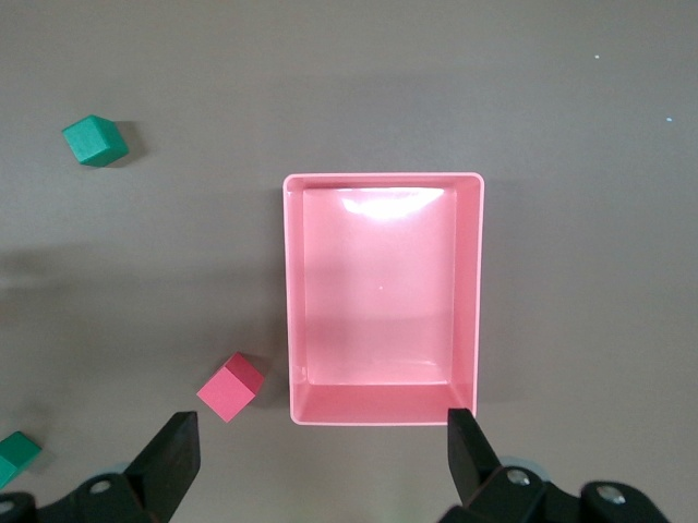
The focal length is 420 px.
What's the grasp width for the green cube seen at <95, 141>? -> The span of the green cube seen at <95, 141> from edge to edge is 2.5 inches.
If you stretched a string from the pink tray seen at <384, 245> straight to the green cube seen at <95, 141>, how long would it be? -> The straight-line distance between the pink tray seen at <384, 245> and the green cube seen at <95, 141> is 16.2 inches.
